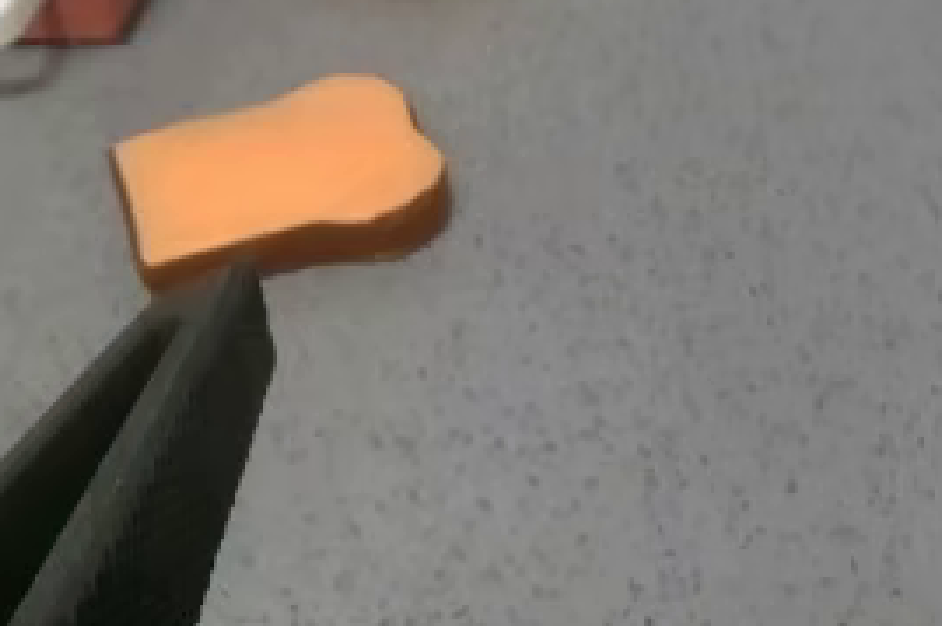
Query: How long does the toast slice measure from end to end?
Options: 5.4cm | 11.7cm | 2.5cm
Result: 11.7cm
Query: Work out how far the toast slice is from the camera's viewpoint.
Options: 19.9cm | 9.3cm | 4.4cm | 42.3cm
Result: 42.3cm
